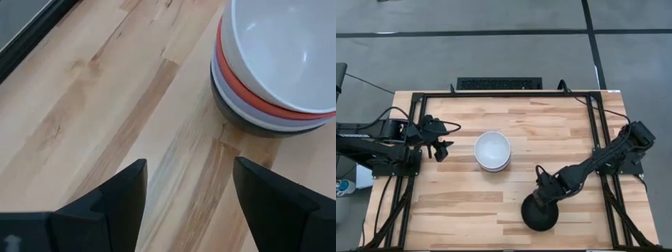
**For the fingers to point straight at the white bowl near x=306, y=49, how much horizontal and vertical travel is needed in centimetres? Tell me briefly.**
I'd say 13.8cm to the right and 5.3cm up.

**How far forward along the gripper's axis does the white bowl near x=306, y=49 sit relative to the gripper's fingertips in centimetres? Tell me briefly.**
Looks like 16.1cm.

